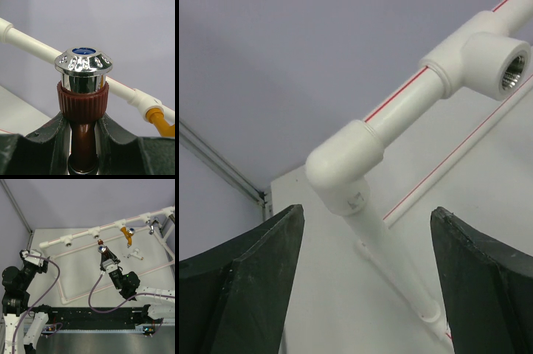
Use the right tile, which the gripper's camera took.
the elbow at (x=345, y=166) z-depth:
0.178 metres
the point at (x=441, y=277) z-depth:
0.125 metres
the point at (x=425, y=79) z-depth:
0.192 metres
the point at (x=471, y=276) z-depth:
0.088 metres
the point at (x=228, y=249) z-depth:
0.090 metres
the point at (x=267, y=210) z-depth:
0.815 metres
